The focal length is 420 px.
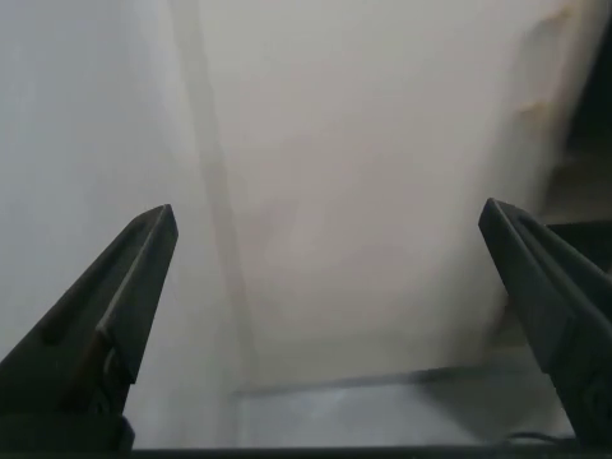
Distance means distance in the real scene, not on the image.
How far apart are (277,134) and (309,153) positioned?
4.2 cm

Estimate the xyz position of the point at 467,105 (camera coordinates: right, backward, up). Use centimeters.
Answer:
(16.7, -43.2, 12.9)

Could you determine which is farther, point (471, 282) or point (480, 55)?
point (471, 282)

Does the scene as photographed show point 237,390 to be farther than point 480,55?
Yes

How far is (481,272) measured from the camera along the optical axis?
0.600 meters

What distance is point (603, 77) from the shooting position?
1.417 ft

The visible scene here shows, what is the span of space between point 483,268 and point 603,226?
16.3cm

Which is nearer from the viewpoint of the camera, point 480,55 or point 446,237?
point 480,55

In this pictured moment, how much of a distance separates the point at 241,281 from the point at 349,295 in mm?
160

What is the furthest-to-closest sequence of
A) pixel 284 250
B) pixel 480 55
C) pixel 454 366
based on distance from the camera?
pixel 454 366, pixel 284 250, pixel 480 55

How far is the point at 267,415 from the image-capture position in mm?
750

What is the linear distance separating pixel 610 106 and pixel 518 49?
0.146 m

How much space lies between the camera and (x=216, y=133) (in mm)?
438

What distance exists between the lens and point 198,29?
0.371 m

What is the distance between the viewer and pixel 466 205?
0.522 m

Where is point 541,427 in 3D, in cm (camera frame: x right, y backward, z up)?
(42.3, -74.1, -35.7)

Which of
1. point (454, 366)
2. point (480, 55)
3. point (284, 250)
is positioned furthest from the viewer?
point (454, 366)

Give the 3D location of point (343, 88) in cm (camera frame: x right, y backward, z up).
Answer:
(3.7, -41.4, 14.0)

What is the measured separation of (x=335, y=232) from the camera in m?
0.537

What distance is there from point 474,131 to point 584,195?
19.8 cm

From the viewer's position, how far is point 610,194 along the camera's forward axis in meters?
0.530

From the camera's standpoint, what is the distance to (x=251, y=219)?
517 millimetres

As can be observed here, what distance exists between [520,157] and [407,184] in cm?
13.1
